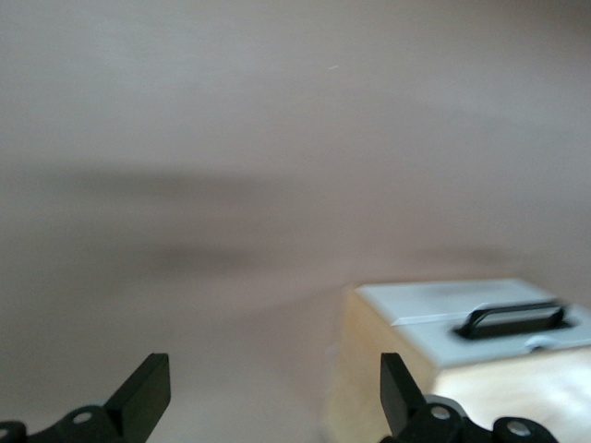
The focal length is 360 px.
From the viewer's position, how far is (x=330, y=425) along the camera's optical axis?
528mm

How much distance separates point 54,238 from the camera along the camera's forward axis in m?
0.37

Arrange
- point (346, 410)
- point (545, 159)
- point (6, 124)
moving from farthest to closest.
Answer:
point (545, 159) → point (346, 410) → point (6, 124)

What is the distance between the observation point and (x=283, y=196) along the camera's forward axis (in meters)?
0.45

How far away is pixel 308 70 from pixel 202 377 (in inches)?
16.53

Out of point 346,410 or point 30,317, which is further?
point 346,410

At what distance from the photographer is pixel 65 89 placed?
13.22 inches

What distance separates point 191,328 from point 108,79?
0.987 feet

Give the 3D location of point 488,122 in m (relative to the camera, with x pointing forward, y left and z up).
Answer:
(0.532, -0.285, 0.155)

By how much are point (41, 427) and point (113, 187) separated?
31.0 centimetres

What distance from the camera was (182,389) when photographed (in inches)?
19.02

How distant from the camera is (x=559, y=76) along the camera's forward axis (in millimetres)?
551

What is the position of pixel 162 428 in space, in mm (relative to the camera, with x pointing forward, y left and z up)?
(487, 187, -279)

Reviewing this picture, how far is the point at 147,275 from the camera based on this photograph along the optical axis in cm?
41.9

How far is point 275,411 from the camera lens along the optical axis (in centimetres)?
55.2

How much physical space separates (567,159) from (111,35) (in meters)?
0.70

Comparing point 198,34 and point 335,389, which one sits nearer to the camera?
point 198,34

